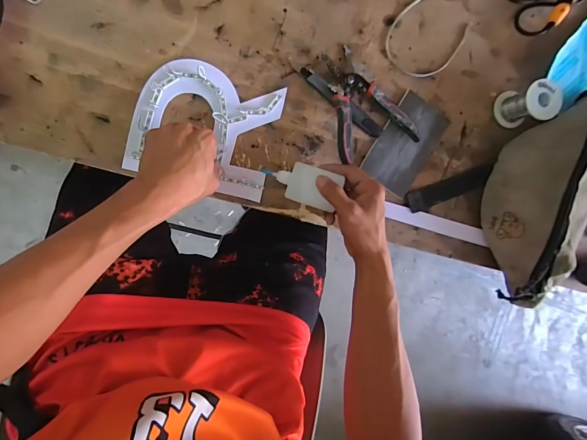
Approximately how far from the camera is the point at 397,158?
0.49m

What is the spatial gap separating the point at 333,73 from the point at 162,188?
28.7 centimetres

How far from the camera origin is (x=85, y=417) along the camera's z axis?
0.28 m

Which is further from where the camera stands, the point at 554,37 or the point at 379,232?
the point at 554,37

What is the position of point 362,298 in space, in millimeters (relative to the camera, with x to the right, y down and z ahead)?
(81, 94, 412)

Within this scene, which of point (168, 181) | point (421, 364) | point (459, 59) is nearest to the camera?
point (168, 181)

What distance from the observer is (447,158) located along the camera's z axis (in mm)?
522

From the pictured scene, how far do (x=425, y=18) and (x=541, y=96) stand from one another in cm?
18.9

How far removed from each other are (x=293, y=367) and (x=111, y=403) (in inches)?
8.88

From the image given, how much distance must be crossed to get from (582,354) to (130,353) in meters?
2.00

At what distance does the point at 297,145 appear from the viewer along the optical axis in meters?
0.47

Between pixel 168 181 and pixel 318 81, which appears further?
pixel 318 81

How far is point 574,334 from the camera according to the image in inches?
63.54

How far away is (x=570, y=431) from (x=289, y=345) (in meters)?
1.58

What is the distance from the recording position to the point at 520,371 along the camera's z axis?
156.1 centimetres

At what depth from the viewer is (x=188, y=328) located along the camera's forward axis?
0.40 m

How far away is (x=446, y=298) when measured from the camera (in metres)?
1.45

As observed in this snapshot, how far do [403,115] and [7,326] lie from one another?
494 millimetres

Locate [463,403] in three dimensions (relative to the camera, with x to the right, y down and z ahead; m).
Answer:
(0.703, 0.767, 1.488)

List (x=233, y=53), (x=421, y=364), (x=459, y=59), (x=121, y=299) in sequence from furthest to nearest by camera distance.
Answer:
(x=421, y=364) > (x=459, y=59) > (x=233, y=53) > (x=121, y=299)

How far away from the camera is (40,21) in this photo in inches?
14.76

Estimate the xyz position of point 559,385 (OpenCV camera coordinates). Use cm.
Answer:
(116.8, 73.4, 162.1)

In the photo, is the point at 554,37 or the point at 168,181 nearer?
the point at 168,181
